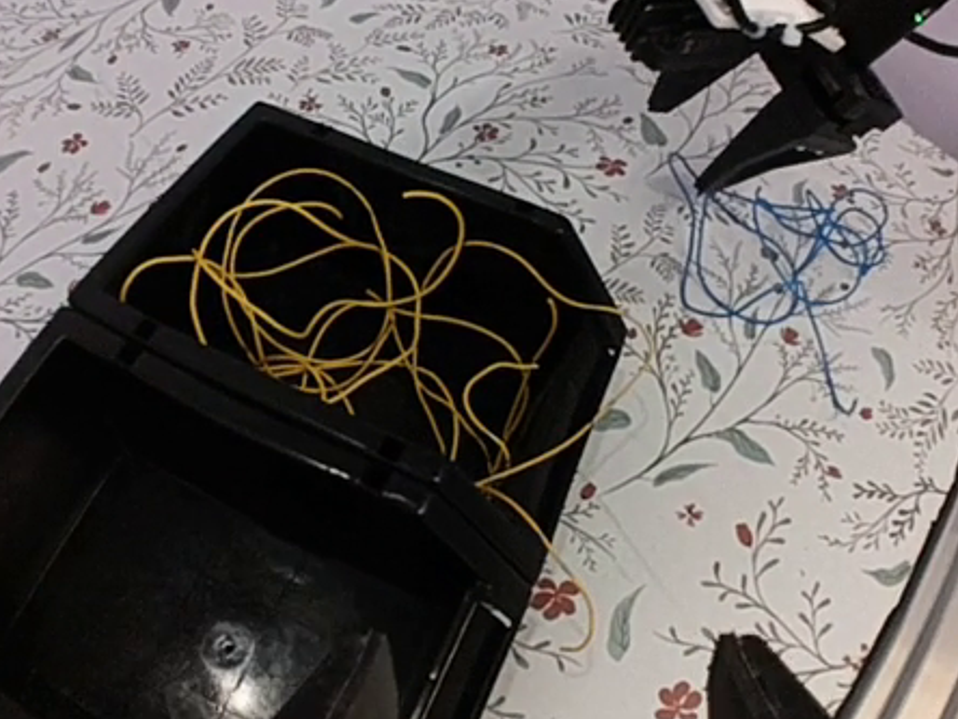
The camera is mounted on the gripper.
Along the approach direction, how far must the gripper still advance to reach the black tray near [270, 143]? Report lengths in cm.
about 21.7 centimetres
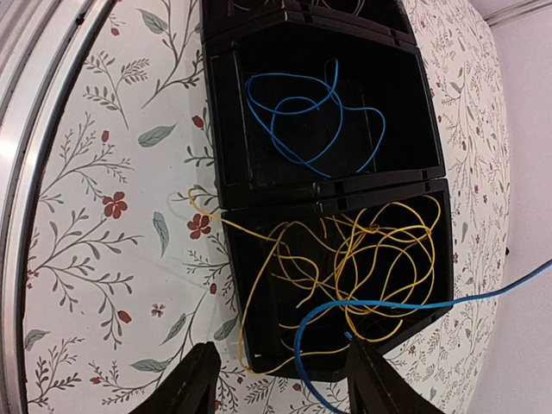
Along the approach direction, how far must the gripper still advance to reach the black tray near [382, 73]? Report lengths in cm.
about 21.6 centimetres
